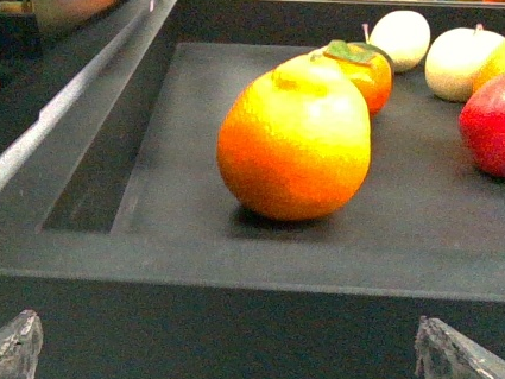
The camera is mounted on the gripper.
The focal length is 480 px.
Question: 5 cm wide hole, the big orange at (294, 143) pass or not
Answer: No

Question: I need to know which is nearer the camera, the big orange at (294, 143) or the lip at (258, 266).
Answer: The lip is closest.

